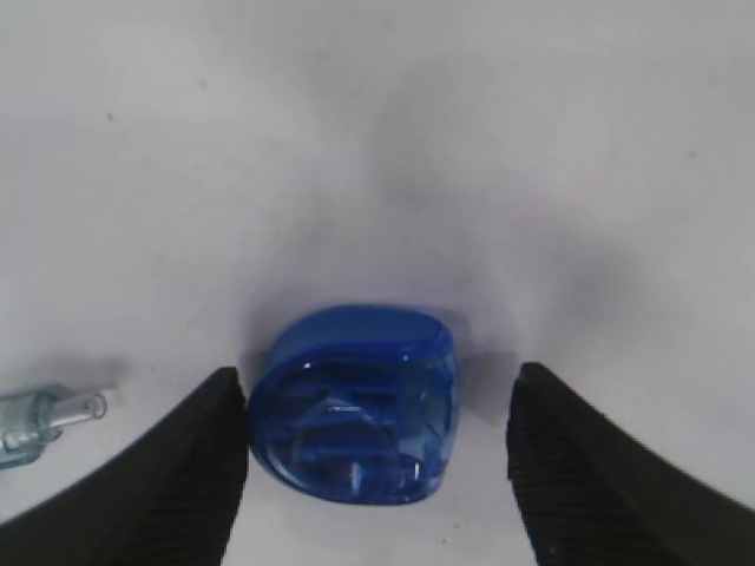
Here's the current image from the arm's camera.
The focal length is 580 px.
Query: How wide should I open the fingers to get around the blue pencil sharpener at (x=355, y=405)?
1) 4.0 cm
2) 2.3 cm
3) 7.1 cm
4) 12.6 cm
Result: 1
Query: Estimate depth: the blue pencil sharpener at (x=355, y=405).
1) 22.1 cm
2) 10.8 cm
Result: 2
